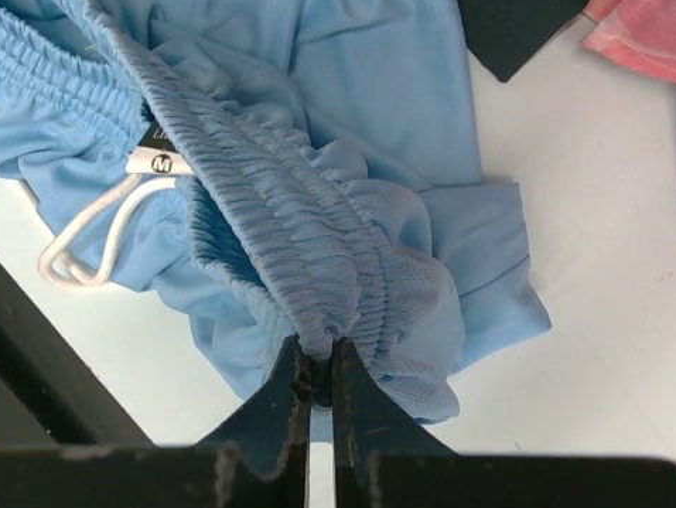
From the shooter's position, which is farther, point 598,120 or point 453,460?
point 598,120

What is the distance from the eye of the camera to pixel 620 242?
1.021 ft

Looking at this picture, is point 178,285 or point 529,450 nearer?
point 178,285

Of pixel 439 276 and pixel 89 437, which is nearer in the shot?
pixel 439 276

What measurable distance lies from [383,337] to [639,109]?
0.225 m

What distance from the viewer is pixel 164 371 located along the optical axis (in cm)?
30.9

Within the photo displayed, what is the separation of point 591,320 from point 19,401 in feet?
1.080

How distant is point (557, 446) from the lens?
316 mm

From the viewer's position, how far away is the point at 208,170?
0.170 m

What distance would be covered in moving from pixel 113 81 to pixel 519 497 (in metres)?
0.269

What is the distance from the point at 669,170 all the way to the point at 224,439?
1.032 ft

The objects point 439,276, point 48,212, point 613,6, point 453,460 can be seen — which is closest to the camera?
point 453,460

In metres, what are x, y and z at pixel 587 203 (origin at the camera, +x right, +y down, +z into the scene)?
(0.138, -0.028, 0.310)

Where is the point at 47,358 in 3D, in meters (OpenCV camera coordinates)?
(-0.168, 0.061, 0.312)

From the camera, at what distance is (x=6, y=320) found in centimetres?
31.1

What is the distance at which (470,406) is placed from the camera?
1.029 feet

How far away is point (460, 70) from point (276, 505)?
0.283m

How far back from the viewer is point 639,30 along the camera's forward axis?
24.7 centimetres

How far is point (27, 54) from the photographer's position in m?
0.257

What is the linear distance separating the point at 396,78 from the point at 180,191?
0.419 ft

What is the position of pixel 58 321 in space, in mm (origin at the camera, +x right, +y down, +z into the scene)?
(-158, 38, 307)

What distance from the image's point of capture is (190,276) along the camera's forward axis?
0.279 meters

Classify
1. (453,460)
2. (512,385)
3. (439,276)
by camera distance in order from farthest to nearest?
(512,385), (439,276), (453,460)
